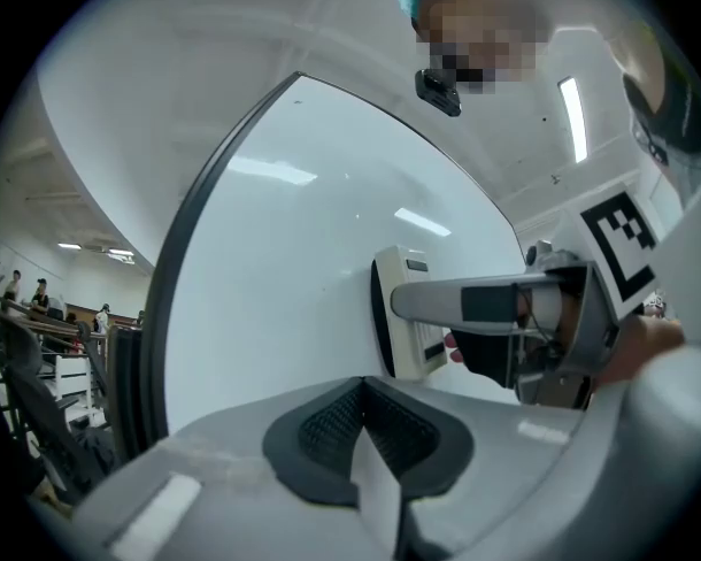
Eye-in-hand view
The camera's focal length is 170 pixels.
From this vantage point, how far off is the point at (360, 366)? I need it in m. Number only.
0.168
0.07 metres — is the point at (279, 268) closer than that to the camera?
No
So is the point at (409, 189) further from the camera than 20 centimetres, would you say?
Yes
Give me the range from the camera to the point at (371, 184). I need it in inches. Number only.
10.4
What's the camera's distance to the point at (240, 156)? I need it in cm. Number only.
16.5
